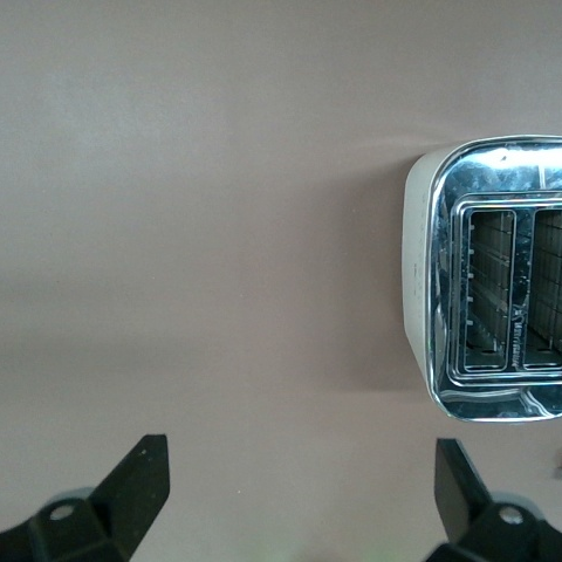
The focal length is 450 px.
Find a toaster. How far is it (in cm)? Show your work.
Position in the image: (520, 281)
Edges: (508, 137), (508, 420)
Size in pixels = 420 - 137 = 283 px
Actual size ≈ 24.5 cm
Distance from the camera = focal length * actual size / size in pixels = 450 * 24.5 / 283 = 39.0 cm
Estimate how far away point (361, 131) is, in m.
0.52
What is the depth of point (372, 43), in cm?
49.7
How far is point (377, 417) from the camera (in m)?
0.61
